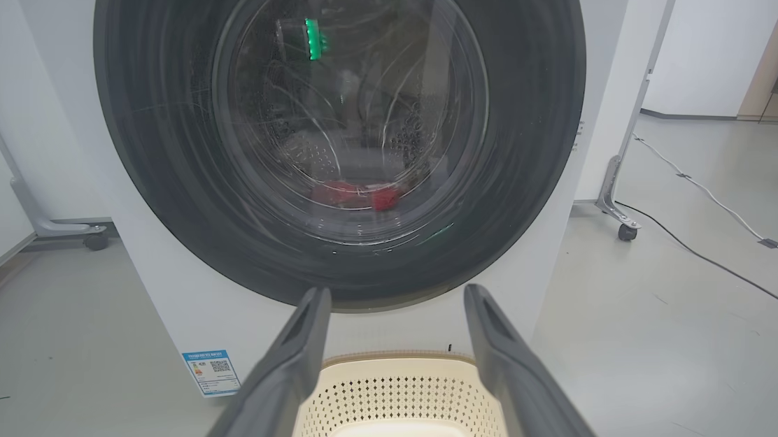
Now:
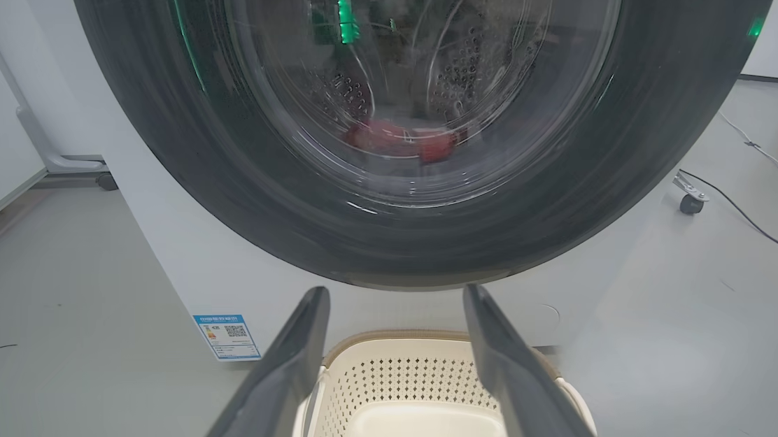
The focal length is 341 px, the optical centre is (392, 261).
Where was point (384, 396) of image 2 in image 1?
[356, 417]
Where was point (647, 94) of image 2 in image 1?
[528, 153]
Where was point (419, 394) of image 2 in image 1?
[388, 413]
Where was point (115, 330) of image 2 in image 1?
[104, 378]
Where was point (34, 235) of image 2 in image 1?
[23, 296]
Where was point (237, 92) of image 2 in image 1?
[224, 166]
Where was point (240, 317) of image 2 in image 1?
[224, 352]
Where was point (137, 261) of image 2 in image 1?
[124, 314]
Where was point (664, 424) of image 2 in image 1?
[610, 424]
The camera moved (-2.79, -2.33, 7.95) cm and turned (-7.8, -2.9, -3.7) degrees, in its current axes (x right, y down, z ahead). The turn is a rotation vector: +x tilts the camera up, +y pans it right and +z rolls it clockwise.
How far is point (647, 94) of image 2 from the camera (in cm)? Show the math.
Match in image 1: (528, 153)
Lens distortion: too large to triangulate
Depth by eye ≈ 26.4 cm
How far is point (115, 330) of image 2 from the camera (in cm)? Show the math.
Match in image 1: (104, 378)
Lens distortion: too large to triangulate
Depth by eye ≈ 57.9 cm
